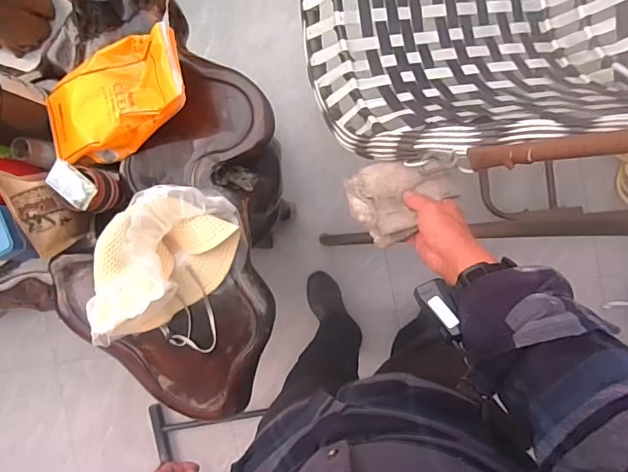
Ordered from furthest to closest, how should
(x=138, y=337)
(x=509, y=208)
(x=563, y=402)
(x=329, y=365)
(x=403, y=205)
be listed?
(x=509, y=208), (x=329, y=365), (x=138, y=337), (x=403, y=205), (x=563, y=402)

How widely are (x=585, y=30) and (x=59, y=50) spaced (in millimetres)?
995

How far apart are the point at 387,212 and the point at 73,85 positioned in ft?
1.898

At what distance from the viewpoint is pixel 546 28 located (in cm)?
90.9

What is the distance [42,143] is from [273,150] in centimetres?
42.9

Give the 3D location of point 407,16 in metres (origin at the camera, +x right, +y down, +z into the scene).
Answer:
(0.171, -0.412, 0.842)

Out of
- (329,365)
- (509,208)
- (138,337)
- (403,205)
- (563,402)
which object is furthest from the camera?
(509,208)

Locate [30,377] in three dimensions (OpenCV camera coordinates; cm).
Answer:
(-101.9, 50.7, 141.9)

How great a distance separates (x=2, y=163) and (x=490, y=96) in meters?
0.860

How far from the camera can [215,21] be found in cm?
137.6

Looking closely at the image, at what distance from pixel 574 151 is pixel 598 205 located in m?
1.100

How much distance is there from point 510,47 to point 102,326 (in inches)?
35.03

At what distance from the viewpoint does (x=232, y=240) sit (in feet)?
2.298

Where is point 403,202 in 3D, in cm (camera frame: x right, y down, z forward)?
(11.9, -4.4, 59.7)

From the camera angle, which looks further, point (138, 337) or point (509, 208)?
point (509, 208)

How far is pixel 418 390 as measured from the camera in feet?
1.876

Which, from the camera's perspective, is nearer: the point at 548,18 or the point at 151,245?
the point at 151,245

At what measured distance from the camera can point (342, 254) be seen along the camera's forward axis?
1356 millimetres

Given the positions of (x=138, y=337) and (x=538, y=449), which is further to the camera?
(x=138, y=337)

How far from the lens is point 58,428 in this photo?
1422 mm

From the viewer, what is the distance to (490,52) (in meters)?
0.859

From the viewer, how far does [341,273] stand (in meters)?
1.362

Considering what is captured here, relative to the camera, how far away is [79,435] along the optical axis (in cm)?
141.0
